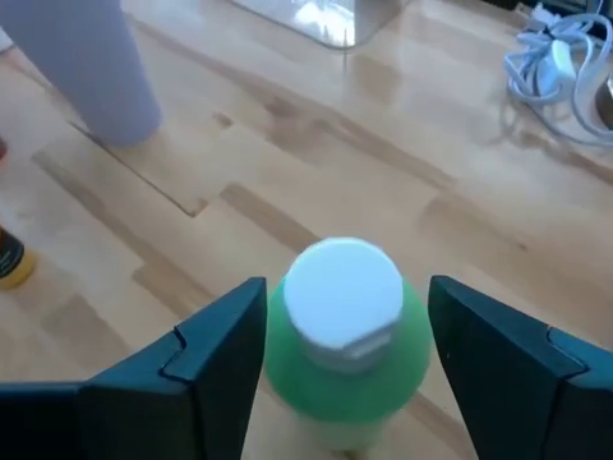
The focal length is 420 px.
Has the green bottle at (346,325) got more than 0.2m of space between it and the camera? Yes or no? No.
Check whether point (413,284) lies at a greater depth than point (248,156). Yes or no? No.
Tell me the distance between the camera and point (420,275). 0.267m.
How far from the camera would you say point (45,272) is? 0.290m.
